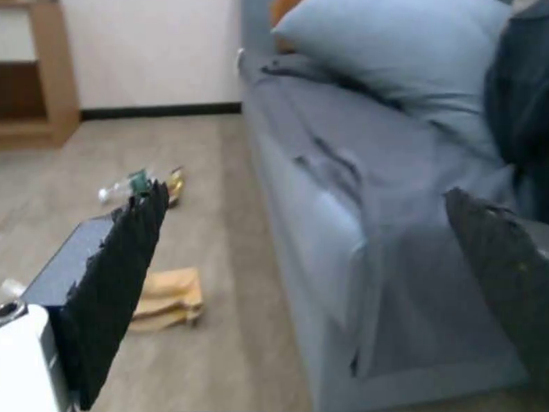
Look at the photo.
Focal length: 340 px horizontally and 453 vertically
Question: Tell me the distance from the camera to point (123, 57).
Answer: 167.0cm

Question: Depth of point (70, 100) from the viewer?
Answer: 158.9cm

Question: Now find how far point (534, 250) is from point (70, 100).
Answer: 186.2cm

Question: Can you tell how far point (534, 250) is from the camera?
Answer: 8.3cm

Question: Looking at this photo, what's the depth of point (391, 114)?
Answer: 72.8cm

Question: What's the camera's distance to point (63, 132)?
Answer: 150.1cm

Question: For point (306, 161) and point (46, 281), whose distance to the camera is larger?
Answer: point (306, 161)

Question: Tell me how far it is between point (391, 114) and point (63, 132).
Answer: 142.5cm

